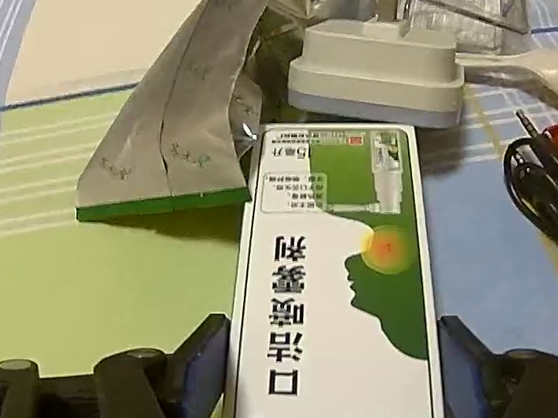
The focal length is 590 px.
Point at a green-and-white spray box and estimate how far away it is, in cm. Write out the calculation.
Location: (335, 291)
Edges: (234, 306), (435, 306)
Apparent span = 435 − 234 = 201 px
True span ≈ 5.2 cm
Depth = focal length × true span / apparent span = 590 × 5.2 / 201 = 15.3 cm
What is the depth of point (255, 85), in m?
0.195
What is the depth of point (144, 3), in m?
0.290
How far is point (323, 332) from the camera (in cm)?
14.5
